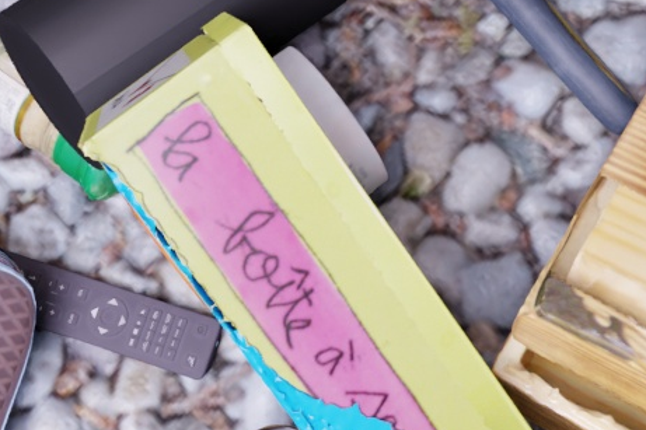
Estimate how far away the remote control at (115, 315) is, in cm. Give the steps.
Opposite edges: (16, 264), (221, 330)
Physical size across the view ≈ 10.7 cm
Size in the image = √((221 - 16)² + (330 - 264)²) = 215 px
Focal length ≈ 1290 px
Depth = focal length × physical size / size in the image = 1290 × 10.7 / 215 = 64.2 cm
